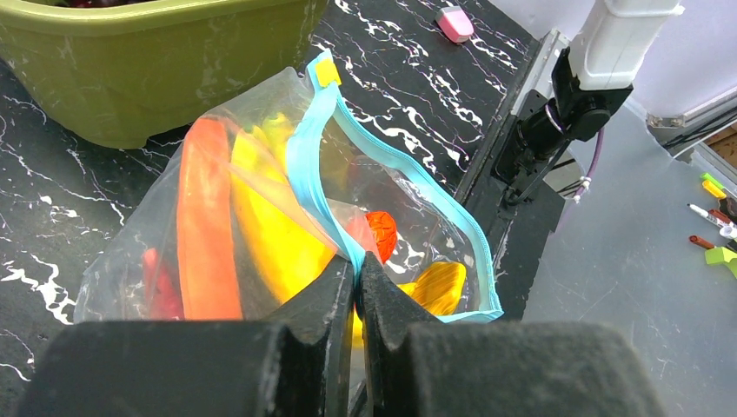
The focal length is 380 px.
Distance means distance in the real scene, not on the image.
Going straight from the spot at (x=126, y=23) to the spot at (x=654, y=255) covers 687 mm.
The distance between the camera and the spot at (x=50, y=201) comes out to 301 mm.
Between the spot at (x=126, y=23) and the spot at (x=355, y=273), the greater distance from the camera belongs to the spot at (x=126, y=23).
The spot at (x=566, y=89) sits 414 mm from the camera.
